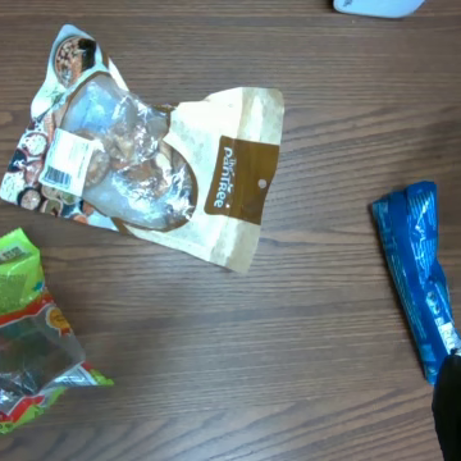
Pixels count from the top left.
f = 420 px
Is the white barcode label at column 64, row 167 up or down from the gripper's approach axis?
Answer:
Down.
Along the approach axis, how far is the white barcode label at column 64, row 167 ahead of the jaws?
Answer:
10.2 in.
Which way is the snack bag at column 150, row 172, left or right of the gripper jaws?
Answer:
Left.
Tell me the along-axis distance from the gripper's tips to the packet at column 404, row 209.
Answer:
11.2 in.
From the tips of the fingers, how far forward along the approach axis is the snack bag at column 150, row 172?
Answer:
10.6 in.
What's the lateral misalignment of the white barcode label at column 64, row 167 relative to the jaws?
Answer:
4.7 in left.
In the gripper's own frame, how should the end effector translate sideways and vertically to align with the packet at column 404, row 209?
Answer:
7.0 in right, 3.1 in down.
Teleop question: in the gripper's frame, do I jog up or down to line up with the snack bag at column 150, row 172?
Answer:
Down.
